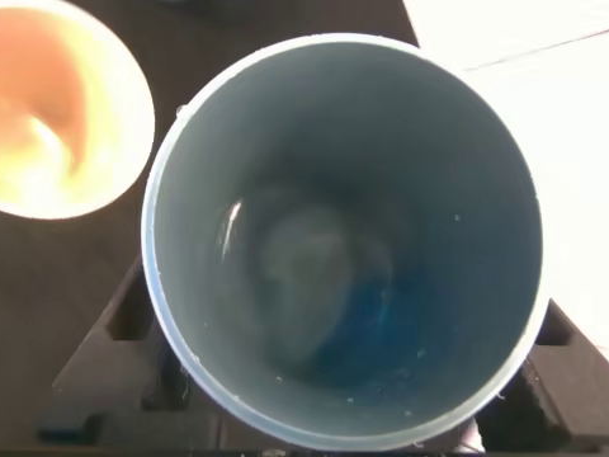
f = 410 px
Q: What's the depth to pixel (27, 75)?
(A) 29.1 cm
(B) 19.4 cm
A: B
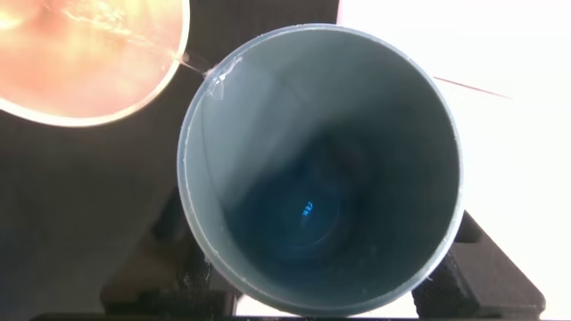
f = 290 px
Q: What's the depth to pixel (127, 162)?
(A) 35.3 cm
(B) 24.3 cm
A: B
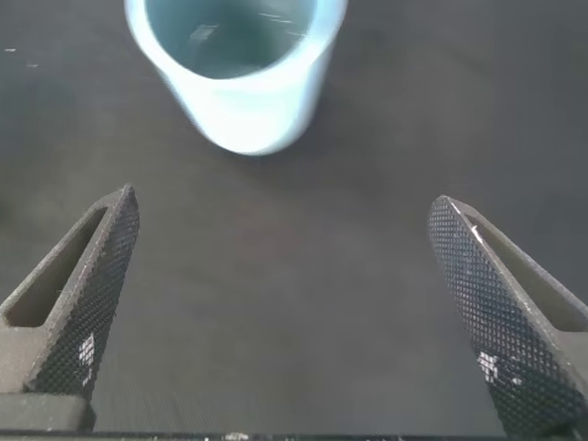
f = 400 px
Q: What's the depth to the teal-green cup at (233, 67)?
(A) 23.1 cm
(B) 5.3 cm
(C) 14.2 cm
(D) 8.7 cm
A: A
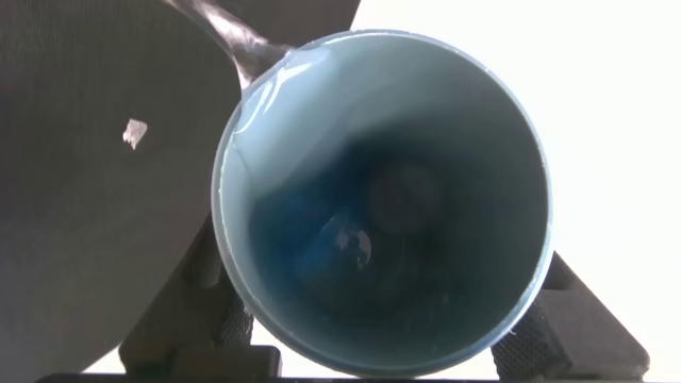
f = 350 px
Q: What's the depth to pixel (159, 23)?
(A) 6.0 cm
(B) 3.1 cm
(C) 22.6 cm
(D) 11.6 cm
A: C
